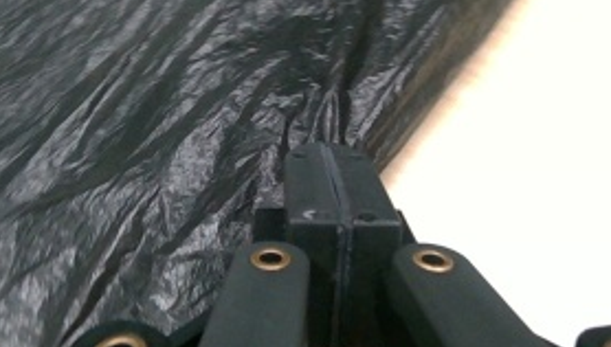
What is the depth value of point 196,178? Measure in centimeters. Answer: 14.5 cm
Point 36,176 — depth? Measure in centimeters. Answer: 14.9 cm
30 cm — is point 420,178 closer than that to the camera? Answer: Yep
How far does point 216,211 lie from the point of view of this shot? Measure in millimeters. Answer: 135 mm
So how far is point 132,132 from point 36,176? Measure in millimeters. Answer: 34 mm
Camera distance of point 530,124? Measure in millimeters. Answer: 168 mm
